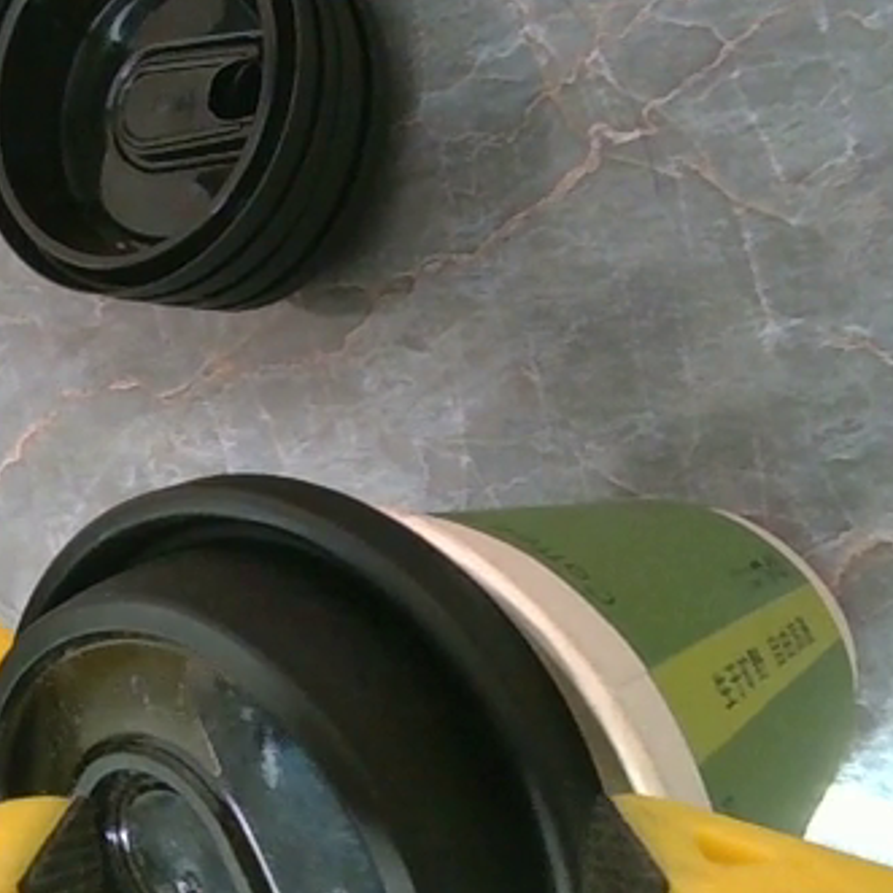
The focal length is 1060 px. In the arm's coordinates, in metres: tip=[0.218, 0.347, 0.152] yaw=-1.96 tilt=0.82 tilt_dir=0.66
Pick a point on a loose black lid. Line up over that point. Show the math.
Loose black lid: at (171, 95)
Spot straight below the gripper: (361, 834)
Offset right in the image ≈ -0.131 m
Offset up in the image ≈ 0.102 m
Image right, in the arm's axes = (cos(yaw), sin(yaw)) = (cos(-1.96), sin(-1.96)) = (-0.379, -0.925)
Image up, in the arm's axes = (-sin(yaw), cos(yaw)) = (0.925, -0.379)
Move = offset right × image right + offset up × image up = -0.131 × (-0.379, -0.925) + 0.102 × (0.925, -0.379) = (0.144, 0.083) m
New position = tip + move = (0.218, 0.347) + (0.144, 0.083) = (0.362, 0.430) m
Distance to move = √(0.144² + 0.083²) = 0.166 m
Lined up before the move (within 0.02 m)? 0.166 ≥ 0.02, so no
